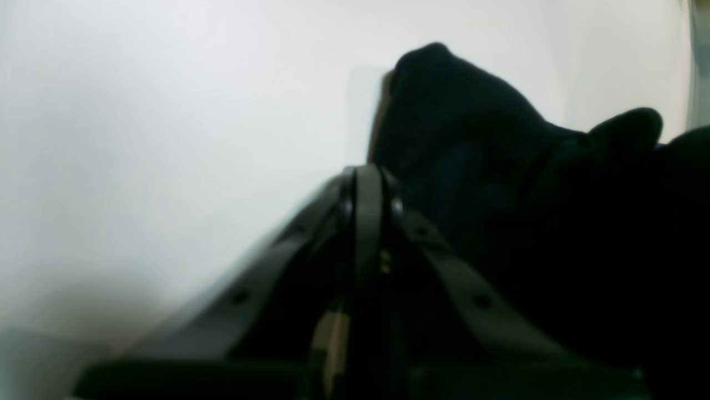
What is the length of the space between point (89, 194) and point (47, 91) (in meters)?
0.02

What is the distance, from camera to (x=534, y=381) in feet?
0.13

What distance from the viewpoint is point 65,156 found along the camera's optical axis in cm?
6.7

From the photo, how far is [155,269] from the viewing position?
0.262 feet

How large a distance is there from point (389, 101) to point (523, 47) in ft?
0.35

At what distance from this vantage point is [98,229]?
72mm

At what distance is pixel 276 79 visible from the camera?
0.09m

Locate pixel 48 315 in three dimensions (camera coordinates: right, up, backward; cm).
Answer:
(-7.3, -2.6, -6.9)

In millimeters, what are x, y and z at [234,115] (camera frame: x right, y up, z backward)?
(-37, 25, -87)

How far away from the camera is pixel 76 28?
0.07 metres

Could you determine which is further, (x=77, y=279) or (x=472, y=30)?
(x=472, y=30)

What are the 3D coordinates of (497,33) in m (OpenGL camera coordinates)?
(0.070, 0.088, -0.154)

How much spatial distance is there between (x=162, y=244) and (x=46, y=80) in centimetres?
4.4

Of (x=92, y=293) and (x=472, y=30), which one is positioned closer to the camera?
(x=92, y=293)

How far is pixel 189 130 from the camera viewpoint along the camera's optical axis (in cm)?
8.1

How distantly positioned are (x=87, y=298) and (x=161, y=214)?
0.03 m

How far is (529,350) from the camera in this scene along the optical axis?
5.3cm

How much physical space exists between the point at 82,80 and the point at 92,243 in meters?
0.04

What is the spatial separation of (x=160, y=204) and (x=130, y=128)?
0.066 ft

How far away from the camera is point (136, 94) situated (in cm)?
7.4
